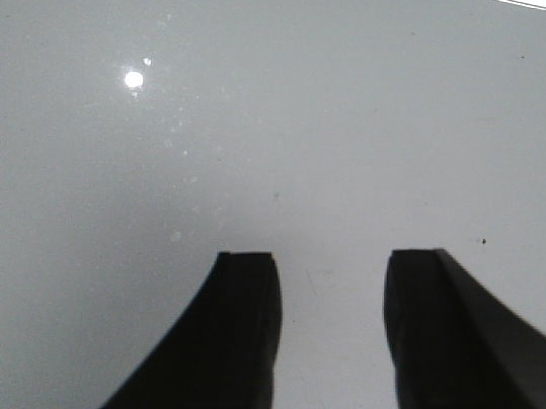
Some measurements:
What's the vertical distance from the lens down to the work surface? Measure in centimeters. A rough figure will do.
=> The camera is at 32 cm.
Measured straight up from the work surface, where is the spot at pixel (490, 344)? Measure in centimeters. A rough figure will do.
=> Its height is 25 cm.
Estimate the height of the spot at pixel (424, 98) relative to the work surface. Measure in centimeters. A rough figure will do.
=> It's 0 cm up.
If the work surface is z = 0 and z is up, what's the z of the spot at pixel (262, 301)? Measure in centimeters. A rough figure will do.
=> Its height is 23 cm.
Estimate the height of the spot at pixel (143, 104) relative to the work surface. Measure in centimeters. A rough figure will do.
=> Its height is 0 cm.
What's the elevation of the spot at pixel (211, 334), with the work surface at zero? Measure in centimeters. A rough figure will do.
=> It's 23 cm up.
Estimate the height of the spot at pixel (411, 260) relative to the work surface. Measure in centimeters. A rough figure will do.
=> It's 22 cm up.
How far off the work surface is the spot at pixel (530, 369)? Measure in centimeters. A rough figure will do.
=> Its height is 25 cm.
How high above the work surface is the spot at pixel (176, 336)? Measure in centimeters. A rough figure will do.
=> Its height is 23 cm.
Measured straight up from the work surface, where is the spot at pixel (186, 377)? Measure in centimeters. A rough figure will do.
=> It's 24 cm up.
